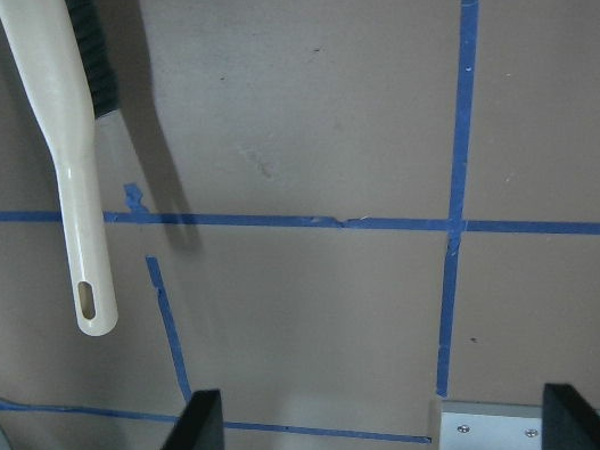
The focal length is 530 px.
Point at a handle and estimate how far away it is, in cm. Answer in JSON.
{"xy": [95, 304], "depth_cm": 32.7}
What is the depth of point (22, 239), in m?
0.423
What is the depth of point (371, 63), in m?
0.323
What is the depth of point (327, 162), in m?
0.359
